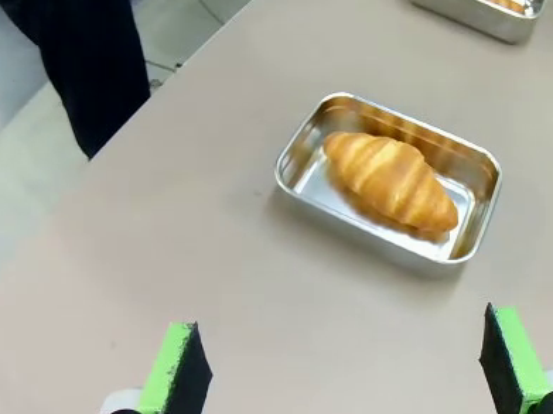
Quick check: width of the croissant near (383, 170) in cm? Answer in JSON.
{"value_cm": 6.7}
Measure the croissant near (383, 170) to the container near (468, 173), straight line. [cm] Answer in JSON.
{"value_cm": 8.8}
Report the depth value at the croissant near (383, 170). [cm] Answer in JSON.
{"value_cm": 45.8}
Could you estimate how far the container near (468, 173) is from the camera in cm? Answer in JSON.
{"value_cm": 48.1}
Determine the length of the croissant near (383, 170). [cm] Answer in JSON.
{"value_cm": 14.0}
